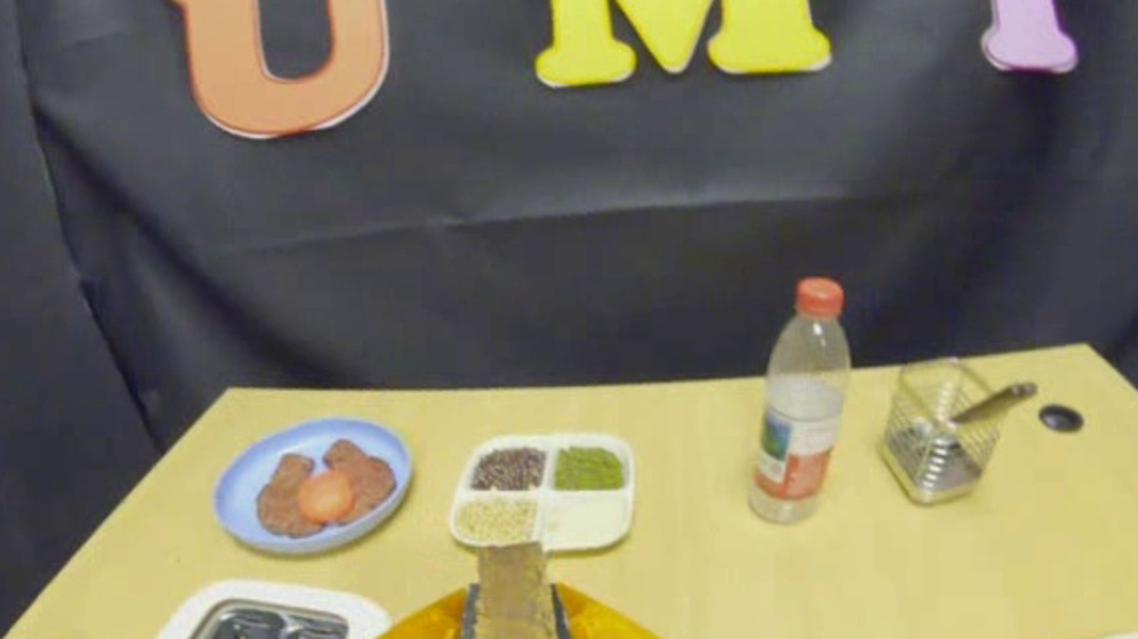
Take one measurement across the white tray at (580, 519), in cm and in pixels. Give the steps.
True span ~ 15.3 cm
Edges: (455, 492), (634, 492)
Span in pixels = 634 - 455 = 179 px
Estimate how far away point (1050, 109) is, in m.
0.626
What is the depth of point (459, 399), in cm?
71.6
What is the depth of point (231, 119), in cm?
73.2
